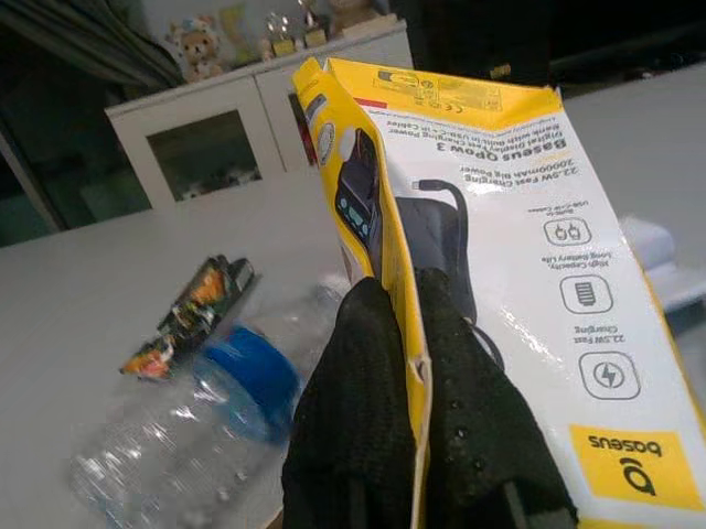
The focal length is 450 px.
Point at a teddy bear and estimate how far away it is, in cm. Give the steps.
Pixel: (194, 39)
Endpoints: (178, 53), (218, 43)
Size in pixels = √((218 − 178)² + (53 − 43)²) = 41 px
Actual size ≈ 12.0 cm
Depth = focal length × actual size / size in pixels = 450 × 12.0 / 41 = 131.7 cm
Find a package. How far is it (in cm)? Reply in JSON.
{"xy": [461, 176], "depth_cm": 15.4}
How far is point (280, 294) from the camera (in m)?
0.348
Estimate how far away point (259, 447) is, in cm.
18.3
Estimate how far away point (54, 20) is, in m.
1.233
